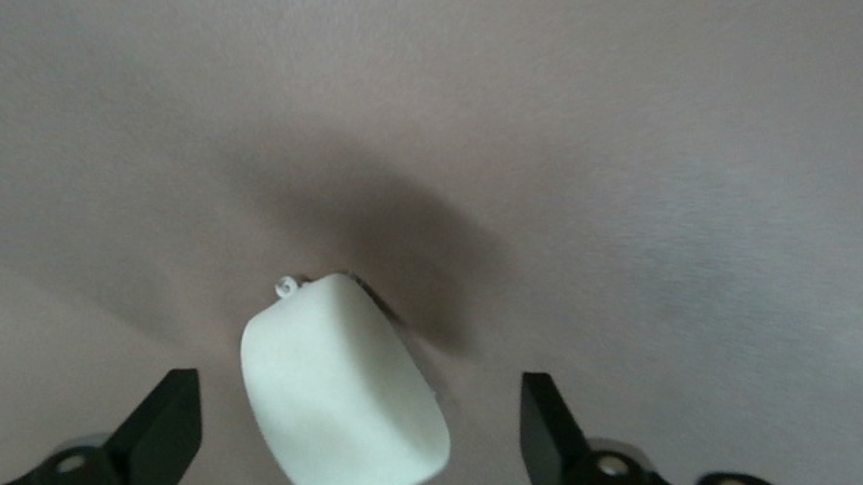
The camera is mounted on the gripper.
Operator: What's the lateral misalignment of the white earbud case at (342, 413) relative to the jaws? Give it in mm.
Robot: 3 mm to the left
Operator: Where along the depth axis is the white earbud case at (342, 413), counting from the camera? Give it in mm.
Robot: 144 mm
